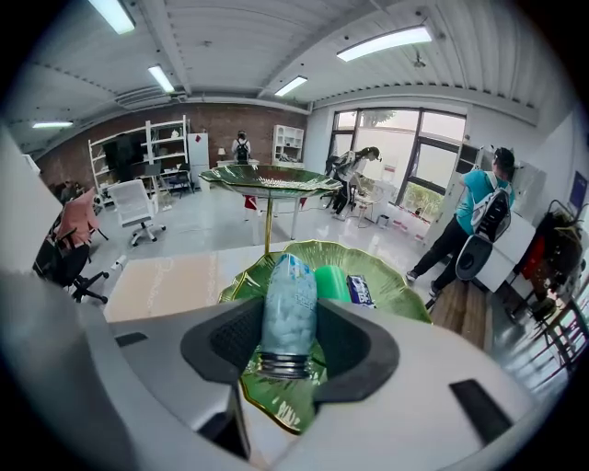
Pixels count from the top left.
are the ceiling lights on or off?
They're on
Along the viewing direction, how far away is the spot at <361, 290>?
0.14 metres
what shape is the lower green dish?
Like a leaf, with a wavy edge
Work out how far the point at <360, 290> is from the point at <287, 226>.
2.03 metres
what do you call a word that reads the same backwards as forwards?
A palindrome
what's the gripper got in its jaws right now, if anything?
It has a pale blue, translucent bulb-shaped item with a dark ridged end between its jaws.
